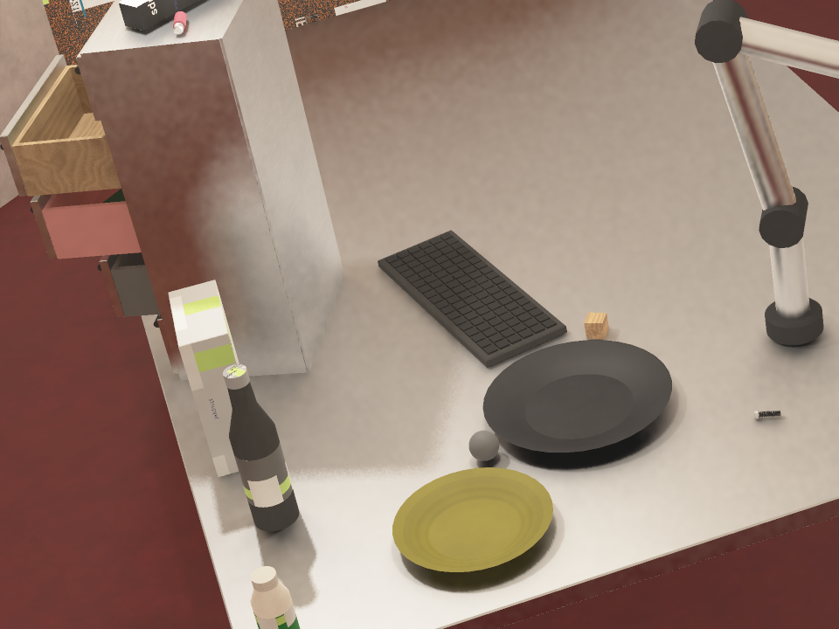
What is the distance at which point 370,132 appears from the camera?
3389mm

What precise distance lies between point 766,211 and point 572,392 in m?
0.35

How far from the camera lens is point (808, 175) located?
298.9 centimetres

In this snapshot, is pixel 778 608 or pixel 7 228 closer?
pixel 778 608

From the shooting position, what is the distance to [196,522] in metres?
3.72

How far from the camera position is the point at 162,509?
148.71 inches

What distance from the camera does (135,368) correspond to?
166.53 inches

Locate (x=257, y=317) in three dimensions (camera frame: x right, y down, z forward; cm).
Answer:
(-22.9, 0.4, 274.7)

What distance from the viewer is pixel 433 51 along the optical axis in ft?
11.87

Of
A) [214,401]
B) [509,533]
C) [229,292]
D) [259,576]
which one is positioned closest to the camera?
[259,576]

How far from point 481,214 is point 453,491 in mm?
716

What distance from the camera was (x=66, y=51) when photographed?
12.258ft

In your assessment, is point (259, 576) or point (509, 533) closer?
point (259, 576)

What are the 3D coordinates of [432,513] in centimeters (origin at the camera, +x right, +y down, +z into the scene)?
(1.6, 25.0, 245.0)

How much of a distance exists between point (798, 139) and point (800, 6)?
2135mm

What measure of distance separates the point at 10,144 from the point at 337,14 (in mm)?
1297

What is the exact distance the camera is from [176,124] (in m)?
2.59
